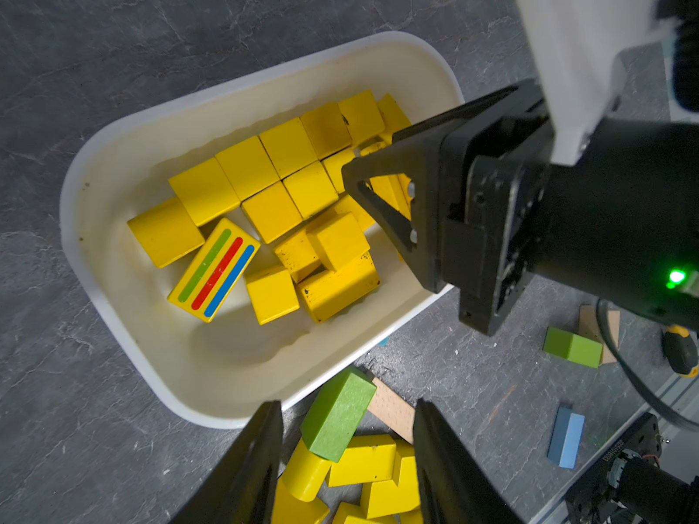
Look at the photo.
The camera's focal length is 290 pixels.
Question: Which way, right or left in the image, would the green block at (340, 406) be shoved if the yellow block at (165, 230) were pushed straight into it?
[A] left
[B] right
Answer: B

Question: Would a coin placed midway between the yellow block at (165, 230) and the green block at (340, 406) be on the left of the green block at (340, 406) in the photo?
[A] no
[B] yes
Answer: B

